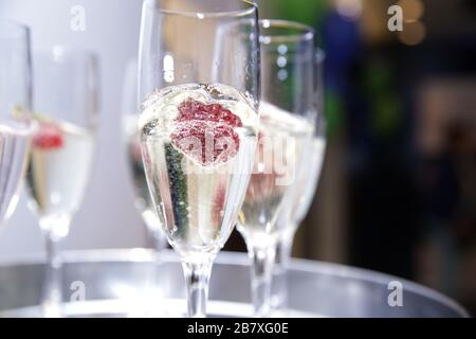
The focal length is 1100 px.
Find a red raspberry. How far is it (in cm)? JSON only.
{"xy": [206, 132], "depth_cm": 50.6}
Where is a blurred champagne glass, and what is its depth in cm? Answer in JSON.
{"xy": [277, 143], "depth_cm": 60.2}
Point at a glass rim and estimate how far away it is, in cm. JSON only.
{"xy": [66, 52], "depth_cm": 71.5}
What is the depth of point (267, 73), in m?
0.633
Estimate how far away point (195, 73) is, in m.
0.509
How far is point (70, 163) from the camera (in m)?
0.695
